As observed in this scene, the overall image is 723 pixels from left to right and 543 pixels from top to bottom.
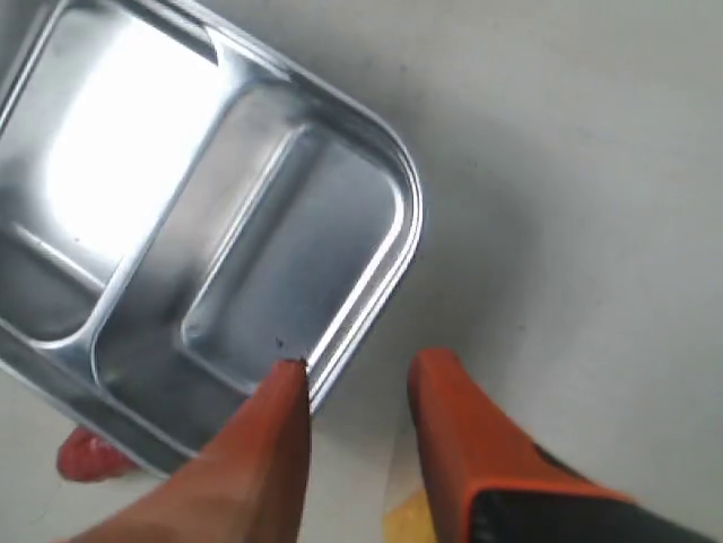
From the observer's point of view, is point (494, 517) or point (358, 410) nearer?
point (494, 517)

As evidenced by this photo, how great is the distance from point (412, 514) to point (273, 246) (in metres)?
0.132

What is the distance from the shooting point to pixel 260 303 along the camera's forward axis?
25.4cm

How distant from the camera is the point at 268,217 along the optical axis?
0.250 metres

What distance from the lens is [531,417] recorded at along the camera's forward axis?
0.231m

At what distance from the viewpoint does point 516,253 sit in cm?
23.0

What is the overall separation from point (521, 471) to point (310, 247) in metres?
0.181

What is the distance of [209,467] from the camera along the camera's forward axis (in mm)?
77

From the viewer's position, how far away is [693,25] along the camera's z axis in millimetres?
212

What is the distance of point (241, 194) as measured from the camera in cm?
24.9

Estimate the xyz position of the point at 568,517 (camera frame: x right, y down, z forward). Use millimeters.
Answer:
(23, 30, 62)

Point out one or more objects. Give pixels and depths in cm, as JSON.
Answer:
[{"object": "sausage", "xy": [85, 456], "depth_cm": 25.1}, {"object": "cheese", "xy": [407, 515], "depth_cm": 24.5}, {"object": "lunch box", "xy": [294, 226], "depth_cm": 24.8}]

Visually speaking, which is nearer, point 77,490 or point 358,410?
point 358,410

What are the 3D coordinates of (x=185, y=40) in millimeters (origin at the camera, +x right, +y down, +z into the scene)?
(-77, -93, 250)

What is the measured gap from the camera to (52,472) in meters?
0.282

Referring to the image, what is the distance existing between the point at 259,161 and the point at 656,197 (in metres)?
0.163

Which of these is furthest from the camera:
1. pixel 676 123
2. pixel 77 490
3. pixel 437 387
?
pixel 77 490

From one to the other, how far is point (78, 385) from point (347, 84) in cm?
16.2
